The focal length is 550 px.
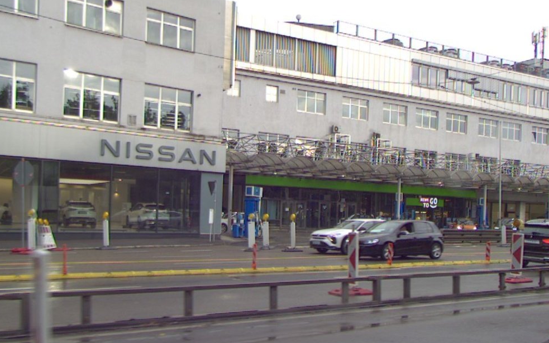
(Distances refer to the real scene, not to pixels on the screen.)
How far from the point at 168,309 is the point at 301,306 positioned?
2.16 metres

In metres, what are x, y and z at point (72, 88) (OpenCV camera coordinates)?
(-10.69, -4.21, 28.88)

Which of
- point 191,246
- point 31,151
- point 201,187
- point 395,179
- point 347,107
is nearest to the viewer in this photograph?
point 191,246

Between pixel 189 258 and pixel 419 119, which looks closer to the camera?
pixel 189 258

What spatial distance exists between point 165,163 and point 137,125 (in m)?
2.42

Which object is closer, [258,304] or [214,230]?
[258,304]

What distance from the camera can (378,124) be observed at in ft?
171

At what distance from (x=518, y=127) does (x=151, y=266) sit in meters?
57.5

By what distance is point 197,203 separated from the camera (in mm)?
30744

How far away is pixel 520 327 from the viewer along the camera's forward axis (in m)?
7.37

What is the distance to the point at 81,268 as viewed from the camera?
12.3 metres

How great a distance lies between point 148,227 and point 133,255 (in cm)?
1202

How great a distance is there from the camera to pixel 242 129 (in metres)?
44.9

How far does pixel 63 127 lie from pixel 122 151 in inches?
122

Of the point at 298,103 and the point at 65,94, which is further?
the point at 298,103

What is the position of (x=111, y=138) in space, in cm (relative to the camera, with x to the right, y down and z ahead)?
(-823, -160, 2753)

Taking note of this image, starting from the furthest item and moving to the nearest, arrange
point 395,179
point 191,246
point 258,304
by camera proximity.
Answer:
point 395,179 > point 191,246 > point 258,304

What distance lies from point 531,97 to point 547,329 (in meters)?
62.3

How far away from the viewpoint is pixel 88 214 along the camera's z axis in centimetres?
3158

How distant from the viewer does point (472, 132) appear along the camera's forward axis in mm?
58533

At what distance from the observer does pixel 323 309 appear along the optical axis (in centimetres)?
870

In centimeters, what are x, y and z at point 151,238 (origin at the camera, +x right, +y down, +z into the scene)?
(-598, 313, 2614)

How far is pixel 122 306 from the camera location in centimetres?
837
